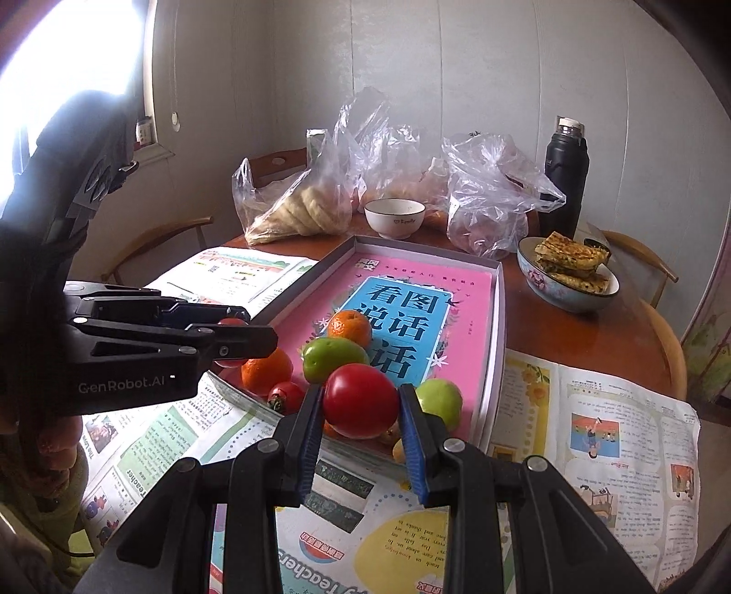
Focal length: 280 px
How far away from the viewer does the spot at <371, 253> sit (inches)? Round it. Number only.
17
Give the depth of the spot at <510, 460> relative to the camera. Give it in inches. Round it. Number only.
7
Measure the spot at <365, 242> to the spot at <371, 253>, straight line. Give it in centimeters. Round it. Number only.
2
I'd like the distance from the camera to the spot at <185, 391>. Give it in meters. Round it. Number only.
0.09
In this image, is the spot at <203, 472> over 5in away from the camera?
No.
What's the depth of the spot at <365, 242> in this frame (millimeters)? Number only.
421
